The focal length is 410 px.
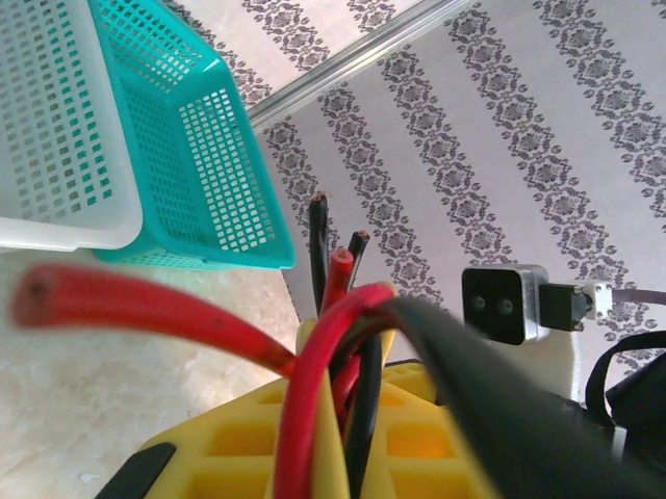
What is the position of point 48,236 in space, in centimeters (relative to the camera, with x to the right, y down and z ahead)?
(-16.2, -1.0, 23.7)

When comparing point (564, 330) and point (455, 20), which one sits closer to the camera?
point (564, 330)

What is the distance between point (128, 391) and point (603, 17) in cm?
83.8

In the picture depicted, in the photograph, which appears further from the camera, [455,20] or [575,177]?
[455,20]

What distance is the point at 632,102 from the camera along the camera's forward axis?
0.62 meters

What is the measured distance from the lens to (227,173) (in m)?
0.59

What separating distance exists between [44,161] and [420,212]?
565 mm

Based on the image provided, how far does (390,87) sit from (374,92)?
0.03 meters

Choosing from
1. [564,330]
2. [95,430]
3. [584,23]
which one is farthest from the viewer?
[584,23]

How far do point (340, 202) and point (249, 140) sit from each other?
251mm

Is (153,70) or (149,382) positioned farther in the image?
(153,70)

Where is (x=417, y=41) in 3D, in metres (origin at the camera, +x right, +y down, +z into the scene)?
(0.169, -0.392, 0.751)

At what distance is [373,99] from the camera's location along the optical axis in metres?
0.78

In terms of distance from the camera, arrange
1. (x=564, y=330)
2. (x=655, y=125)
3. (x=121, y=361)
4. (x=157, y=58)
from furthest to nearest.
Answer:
(x=655, y=125) > (x=157, y=58) > (x=121, y=361) > (x=564, y=330)

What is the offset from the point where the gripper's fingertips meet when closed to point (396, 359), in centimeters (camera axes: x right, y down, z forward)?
(12.5, 15.4, 63.1)

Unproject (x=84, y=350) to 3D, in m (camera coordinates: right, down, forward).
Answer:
(-0.204, 0.083, 0.342)

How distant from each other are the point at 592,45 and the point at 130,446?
82.6 centimetres

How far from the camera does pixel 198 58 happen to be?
590 mm

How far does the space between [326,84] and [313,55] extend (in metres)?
0.06

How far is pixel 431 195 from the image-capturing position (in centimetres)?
72.5

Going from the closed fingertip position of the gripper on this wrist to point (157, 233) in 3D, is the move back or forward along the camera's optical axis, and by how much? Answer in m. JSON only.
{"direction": "forward", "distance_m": 0.231}

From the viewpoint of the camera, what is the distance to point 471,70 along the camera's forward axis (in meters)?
0.71

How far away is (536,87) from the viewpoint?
2.201 ft

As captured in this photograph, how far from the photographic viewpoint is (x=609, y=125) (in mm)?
628

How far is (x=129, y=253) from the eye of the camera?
371mm

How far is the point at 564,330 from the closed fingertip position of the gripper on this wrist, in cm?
16.2

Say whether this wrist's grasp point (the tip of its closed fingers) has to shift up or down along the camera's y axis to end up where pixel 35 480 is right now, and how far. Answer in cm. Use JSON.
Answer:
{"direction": "down", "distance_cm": 11.9}
